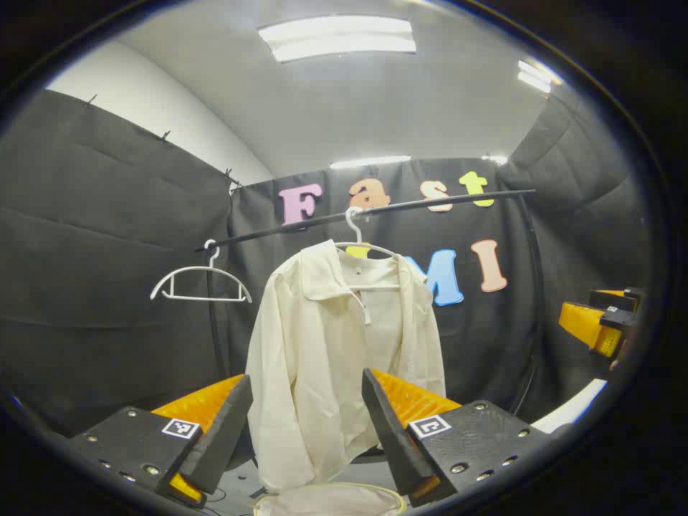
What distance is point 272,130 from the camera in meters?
2.171

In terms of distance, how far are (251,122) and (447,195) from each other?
215.6 centimetres

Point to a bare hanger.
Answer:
[201, 279]

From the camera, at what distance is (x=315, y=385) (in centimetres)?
35.8

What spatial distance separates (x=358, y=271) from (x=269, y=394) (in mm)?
346

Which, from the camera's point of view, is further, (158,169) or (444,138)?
(444,138)

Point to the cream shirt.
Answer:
(332, 358)

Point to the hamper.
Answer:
[330, 502]

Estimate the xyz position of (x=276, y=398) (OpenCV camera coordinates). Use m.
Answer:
(-0.104, 0.274, 0.313)

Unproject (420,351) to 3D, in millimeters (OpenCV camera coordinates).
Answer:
(200, 260, 511)

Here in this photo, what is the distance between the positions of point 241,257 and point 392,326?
3.451 feet

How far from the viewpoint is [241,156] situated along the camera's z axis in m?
2.062

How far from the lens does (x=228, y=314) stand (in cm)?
113.6

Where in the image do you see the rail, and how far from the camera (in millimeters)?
[419,204], 516 millimeters

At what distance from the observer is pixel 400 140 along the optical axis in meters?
2.470

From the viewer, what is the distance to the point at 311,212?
1.374 meters

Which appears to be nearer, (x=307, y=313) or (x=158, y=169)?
(x=307, y=313)

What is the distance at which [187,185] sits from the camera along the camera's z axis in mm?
1061

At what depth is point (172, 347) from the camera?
2.426 feet

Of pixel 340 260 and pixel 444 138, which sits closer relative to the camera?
pixel 340 260

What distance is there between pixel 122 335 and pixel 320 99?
2.626 metres
